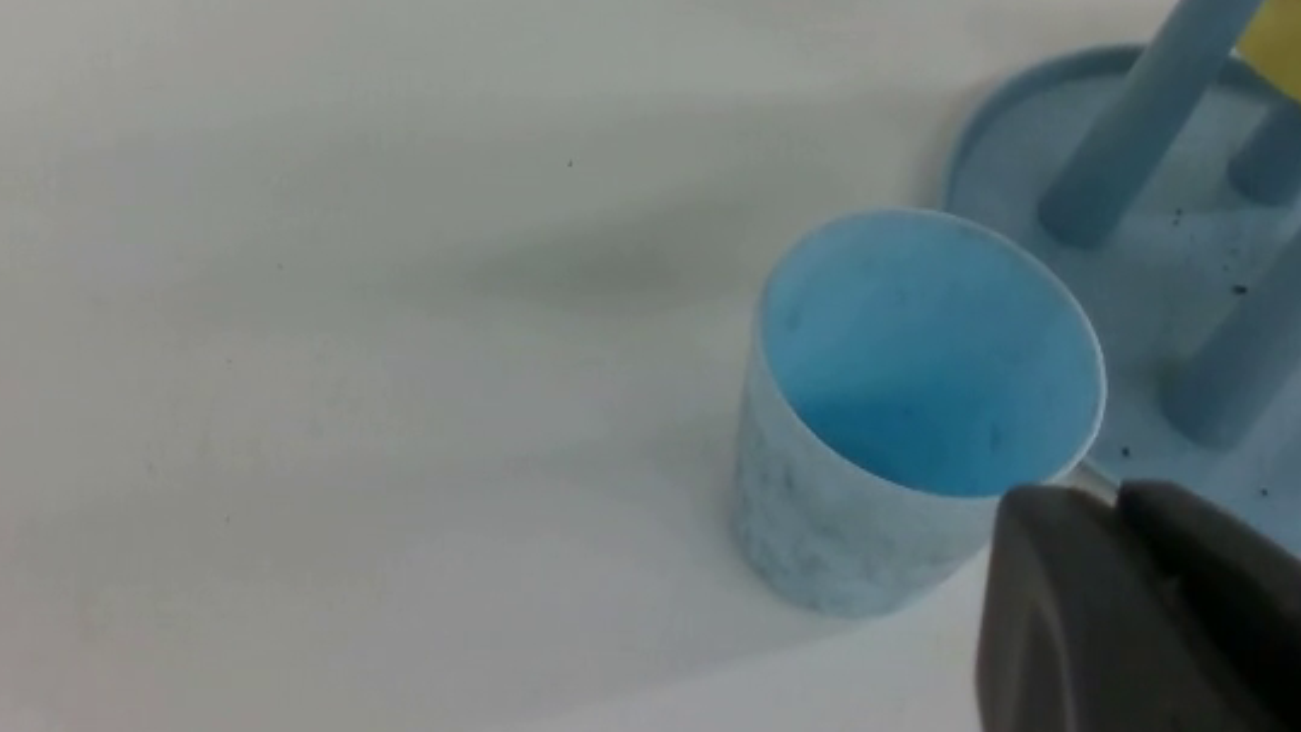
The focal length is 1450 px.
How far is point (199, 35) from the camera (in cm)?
52.6
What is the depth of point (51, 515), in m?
0.400
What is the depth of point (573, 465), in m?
0.417
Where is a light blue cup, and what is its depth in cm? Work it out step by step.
Location: (916, 399)
Edges: (734, 531), (1039, 264)
Apparent span = sqrt((1039 - 734)**2 + (531 - 264)**2) = 405 px
Actual span ~ 10.8 cm
Distance from the camera = focal length * actual span / apparent span = 1450 * 10.8 / 405 = 38.7 cm
